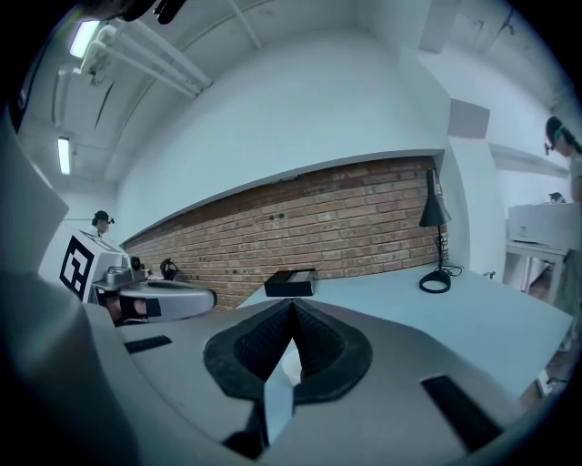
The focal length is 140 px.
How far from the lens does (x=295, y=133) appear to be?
27.37 inches

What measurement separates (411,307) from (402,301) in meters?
0.051

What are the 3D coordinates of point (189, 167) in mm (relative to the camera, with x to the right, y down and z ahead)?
(-893, -550, 958)

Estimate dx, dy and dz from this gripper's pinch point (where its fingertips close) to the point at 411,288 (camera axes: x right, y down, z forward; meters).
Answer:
(0.533, 0.202, 0.362)

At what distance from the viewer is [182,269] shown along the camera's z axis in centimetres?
122.3

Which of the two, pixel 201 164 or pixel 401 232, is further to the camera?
pixel 201 164

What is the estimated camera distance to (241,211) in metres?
0.968

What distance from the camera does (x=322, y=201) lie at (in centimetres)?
80.8

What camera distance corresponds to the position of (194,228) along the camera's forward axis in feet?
3.704

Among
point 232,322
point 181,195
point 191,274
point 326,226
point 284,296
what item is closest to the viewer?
point 232,322

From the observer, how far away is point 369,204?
0.731 meters

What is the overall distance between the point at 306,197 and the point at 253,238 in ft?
1.511

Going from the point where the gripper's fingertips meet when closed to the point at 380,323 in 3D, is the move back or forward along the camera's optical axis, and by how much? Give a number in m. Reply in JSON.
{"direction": "back", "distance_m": 0.049}

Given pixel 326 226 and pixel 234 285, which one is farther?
pixel 234 285

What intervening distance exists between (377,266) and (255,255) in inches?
31.50

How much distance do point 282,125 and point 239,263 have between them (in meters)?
0.997

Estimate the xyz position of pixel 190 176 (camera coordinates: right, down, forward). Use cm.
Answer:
(-86.3, -46.7, 95.2)

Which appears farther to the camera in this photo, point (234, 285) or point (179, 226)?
point (179, 226)

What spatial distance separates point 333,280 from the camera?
774mm

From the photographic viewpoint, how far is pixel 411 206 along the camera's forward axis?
65.7cm

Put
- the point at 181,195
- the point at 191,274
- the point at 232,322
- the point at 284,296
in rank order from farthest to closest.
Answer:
the point at 191,274
the point at 181,195
the point at 284,296
the point at 232,322

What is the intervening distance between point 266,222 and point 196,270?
2.971 ft

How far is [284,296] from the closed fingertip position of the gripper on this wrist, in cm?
63.5

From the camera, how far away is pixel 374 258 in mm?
734

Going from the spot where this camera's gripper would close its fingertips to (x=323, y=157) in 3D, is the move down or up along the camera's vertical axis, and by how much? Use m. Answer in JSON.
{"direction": "up", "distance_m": 0.445}

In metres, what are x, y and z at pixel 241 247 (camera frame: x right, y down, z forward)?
(-0.383, 0.116, 0.979)

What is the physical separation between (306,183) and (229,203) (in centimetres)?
60.2
